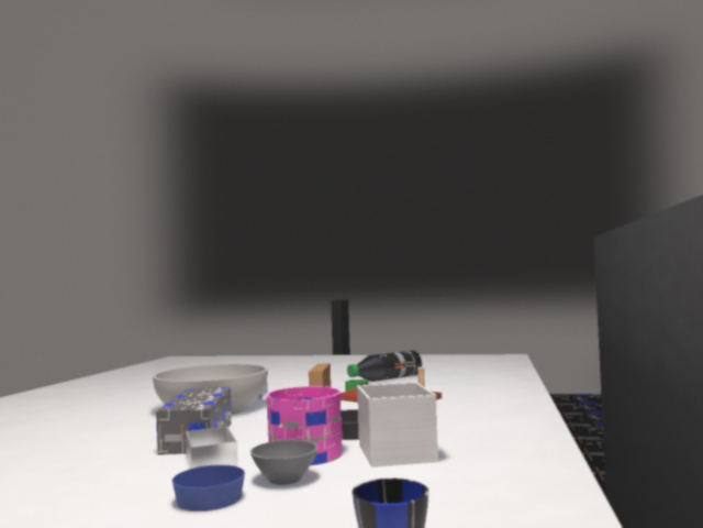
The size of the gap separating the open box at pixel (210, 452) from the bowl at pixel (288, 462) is 3.8 cm.
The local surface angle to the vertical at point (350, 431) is 0 deg.
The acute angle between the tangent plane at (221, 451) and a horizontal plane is 90 deg.
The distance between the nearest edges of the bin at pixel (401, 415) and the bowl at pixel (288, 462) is 6.8 cm.
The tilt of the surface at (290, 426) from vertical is 0 deg.
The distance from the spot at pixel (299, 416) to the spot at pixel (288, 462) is 9.1 cm.
